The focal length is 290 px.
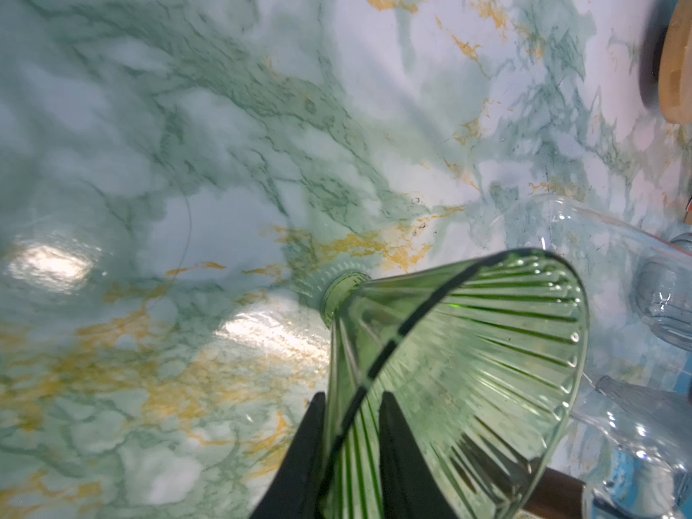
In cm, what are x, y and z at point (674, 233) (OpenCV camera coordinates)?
(39.4, -2.9, 33.6)

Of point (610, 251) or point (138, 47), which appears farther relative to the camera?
point (610, 251)

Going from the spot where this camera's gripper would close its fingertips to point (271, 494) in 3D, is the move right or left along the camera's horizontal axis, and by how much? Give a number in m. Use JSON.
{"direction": "left", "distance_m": 0.016}

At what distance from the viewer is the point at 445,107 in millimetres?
139

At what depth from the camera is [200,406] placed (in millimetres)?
127

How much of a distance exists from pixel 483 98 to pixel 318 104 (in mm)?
94

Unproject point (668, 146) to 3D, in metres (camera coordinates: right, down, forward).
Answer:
(0.313, -0.102, 0.266)

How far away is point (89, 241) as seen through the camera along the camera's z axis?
0.308 feet

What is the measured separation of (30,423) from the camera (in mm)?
102

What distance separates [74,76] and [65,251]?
0.158 feet

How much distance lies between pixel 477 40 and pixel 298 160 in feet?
0.35

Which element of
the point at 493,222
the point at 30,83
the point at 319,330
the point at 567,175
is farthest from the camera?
the point at 567,175

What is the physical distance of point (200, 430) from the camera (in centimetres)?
13.1

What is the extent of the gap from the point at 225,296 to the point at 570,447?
17.45 inches

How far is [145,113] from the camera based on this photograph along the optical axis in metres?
0.09

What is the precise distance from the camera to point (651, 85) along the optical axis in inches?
8.75

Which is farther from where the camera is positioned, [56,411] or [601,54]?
[601,54]

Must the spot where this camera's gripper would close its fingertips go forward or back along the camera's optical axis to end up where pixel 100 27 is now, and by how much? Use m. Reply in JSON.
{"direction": "back", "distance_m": 0.018}

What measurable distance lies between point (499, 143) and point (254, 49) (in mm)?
138

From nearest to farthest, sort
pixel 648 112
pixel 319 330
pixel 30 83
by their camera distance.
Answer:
pixel 30 83, pixel 319 330, pixel 648 112

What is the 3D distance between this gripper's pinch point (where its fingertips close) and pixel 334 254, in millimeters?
61

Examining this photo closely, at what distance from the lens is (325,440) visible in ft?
0.25

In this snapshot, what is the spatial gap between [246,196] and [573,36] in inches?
8.38

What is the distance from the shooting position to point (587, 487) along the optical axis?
0.438 feet

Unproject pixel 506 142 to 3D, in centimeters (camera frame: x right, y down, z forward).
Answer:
(9.5, -6.5, 16.5)

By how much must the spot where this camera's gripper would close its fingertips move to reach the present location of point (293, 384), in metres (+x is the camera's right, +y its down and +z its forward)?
(-0.026, 0.012, 0.049)

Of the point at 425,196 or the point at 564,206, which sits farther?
the point at 564,206
